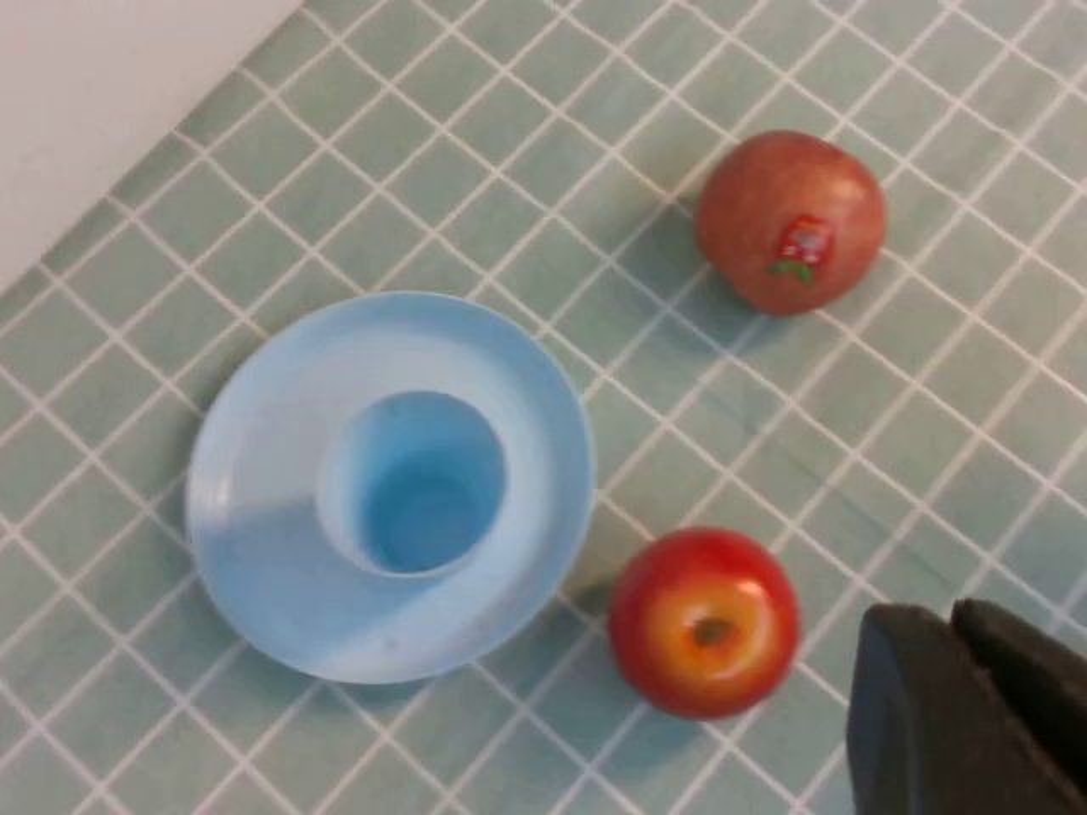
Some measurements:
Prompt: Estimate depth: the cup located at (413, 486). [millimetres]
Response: About 473 mm.

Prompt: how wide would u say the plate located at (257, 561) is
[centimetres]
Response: About 19.2 cm.

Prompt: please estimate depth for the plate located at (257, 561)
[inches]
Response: About 19.0 in.

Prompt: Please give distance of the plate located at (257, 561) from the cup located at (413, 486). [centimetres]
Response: About 8.2 cm.

